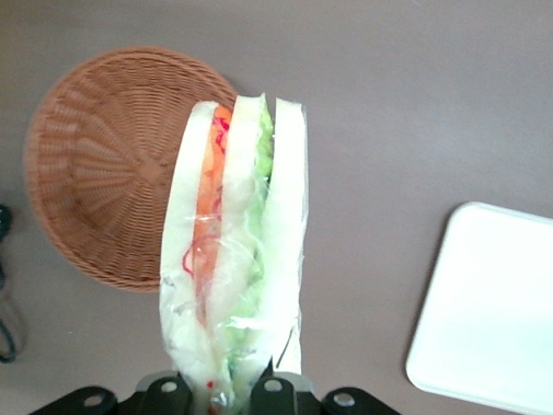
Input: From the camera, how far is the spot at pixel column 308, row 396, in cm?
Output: 11.8 centimetres
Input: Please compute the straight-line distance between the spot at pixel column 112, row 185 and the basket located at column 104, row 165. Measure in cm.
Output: 2.7 centimetres
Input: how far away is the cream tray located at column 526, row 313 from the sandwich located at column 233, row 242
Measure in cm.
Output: 57.4 centimetres
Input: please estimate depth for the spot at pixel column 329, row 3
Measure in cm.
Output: 52.9 centimetres
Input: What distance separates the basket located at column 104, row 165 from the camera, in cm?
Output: 54.6 centimetres
